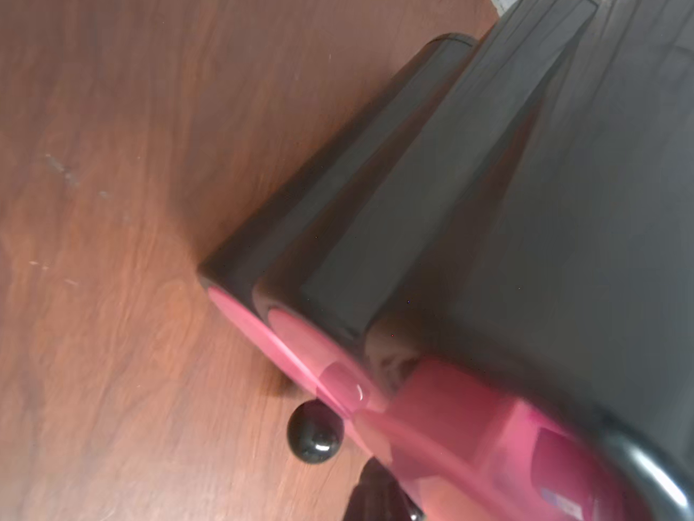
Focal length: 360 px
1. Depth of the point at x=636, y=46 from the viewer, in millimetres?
88
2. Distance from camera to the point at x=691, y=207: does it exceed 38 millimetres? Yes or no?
yes
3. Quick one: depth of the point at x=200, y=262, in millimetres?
181
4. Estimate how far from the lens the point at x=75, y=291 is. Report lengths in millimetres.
156
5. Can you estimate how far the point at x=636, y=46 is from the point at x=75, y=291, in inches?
8.0
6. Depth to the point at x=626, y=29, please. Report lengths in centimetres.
9.4
